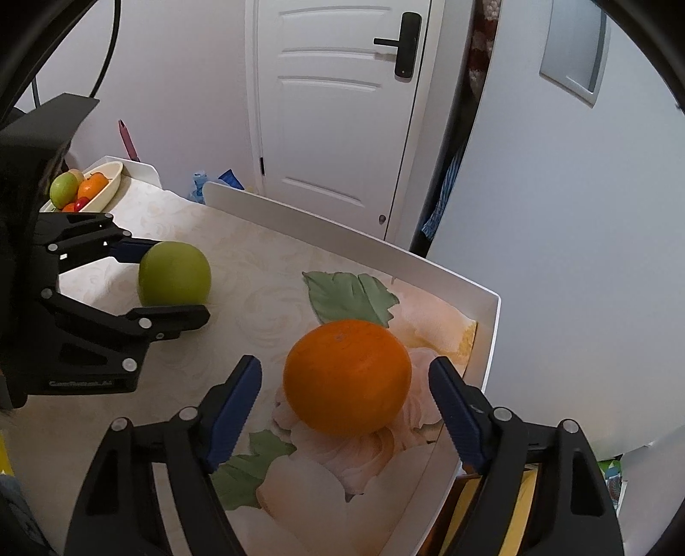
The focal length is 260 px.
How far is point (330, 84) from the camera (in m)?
0.797
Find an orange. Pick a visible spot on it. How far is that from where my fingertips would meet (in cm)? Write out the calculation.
Where the fingertips would meet: at (345, 364), depth ≈ 12.9 cm
Orange: at (348, 371), depth ≈ 9.9 cm
Forward = object depth − fingertip depth = 9.9 − 12.9 = -3.0 cm
Right of the fingertips ≈ 0.1 cm
Down from the fingertips ≈ -0.5 cm
Straight-line distance = √(forward² + right² + down²) = √((-3.0)² + 0.1² + (-0.5)²) = 3.0 cm
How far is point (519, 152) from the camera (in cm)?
13.5
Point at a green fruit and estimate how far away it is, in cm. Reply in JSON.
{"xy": [174, 273], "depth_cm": 13.0}
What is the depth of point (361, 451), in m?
0.119
